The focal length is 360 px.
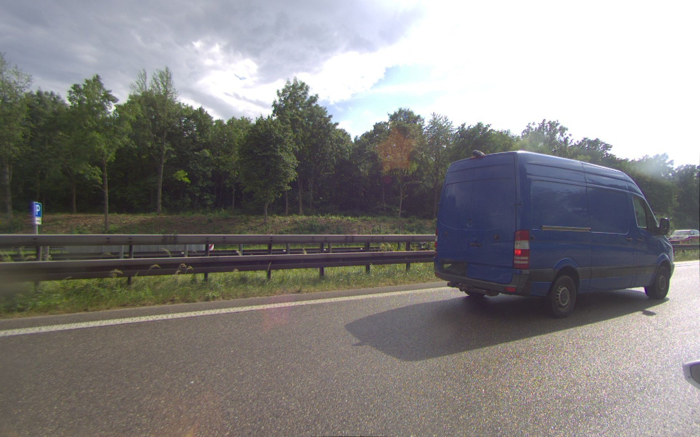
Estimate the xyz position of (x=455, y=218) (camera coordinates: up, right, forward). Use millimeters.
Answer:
(43, 1604, 5598)

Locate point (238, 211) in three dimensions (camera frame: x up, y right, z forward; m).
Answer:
(1.24, -15.60, 49.17)

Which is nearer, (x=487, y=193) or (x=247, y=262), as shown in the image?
(x=487, y=193)

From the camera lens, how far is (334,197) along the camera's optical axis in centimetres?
6925

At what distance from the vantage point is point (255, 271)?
27.6 ft

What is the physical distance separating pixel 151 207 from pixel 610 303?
55433mm

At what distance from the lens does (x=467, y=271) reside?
537 cm

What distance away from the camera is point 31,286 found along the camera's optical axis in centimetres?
574

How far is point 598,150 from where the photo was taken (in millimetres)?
67737

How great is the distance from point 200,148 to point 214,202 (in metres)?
13.2

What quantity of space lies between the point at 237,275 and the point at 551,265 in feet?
19.7

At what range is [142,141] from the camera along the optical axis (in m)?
48.6

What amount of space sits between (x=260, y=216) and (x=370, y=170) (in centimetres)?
3424

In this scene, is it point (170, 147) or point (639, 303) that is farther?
point (170, 147)

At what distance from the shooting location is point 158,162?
148 ft

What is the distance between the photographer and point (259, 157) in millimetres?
38066

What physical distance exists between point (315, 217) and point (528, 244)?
38.2m

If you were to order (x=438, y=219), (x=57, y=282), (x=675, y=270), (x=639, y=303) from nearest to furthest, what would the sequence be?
(x=438, y=219) → (x=57, y=282) → (x=639, y=303) → (x=675, y=270)

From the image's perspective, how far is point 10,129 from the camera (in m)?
33.5

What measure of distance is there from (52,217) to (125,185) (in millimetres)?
12792

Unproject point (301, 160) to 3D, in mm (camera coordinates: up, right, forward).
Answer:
(8181, -7205, 50721)

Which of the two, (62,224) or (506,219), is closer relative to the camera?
(506,219)

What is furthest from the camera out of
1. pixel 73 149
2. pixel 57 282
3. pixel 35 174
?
pixel 35 174
